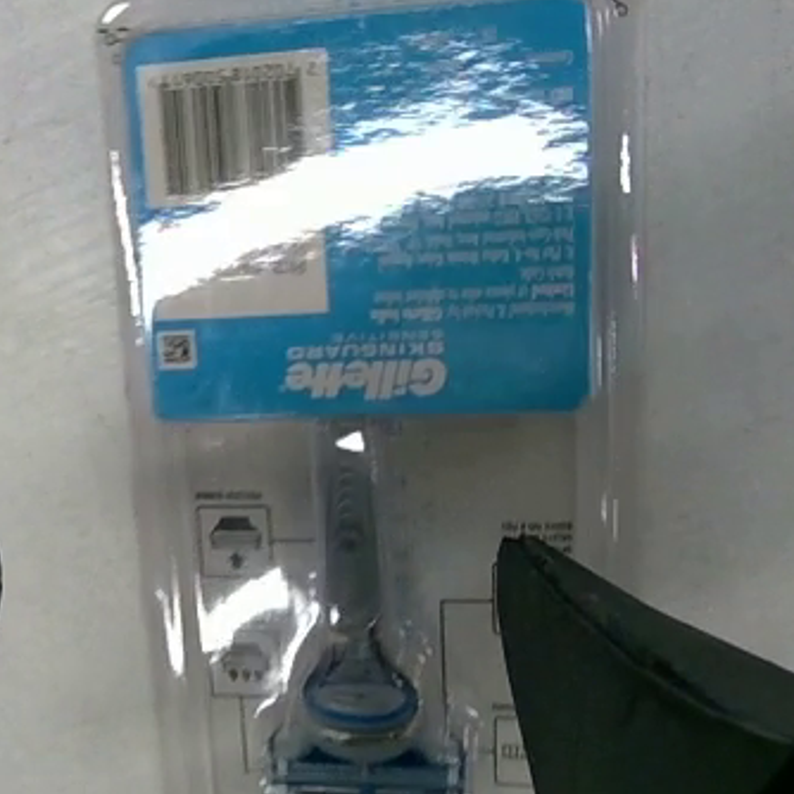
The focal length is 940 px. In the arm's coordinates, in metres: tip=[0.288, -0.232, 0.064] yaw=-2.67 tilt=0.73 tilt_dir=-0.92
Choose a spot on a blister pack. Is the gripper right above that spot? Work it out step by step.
Blister pack: pixel (374, 169)
Where the gripper would land: (299, 486)
Error right in the picture ≈ 0.017 m
Error up in the picture ≈ 0.061 m
Picture right, in the arm's axes = (cos(yaw), sin(yaw)) = (cos(-2.67), sin(-2.67)) = (-0.891, -0.454)
Picture up, in the arm's axes = (-sin(yaw), cos(yaw)) = (0.454, -0.891)
Move = error right × picture right + error up × picture up = 0.017 × (-0.891, -0.454) + 0.061 × (0.454, -0.891) = (0.013, -0.062) m
Goal = tip + move = (0.288, -0.232) + (0.013, -0.062) = (0.301, -0.294) m
Distance to move = √(0.013² + (-0.062)²) = 0.063 m
Lined up (within 0.02 m)? 0.063 ≥ 0.02, so no
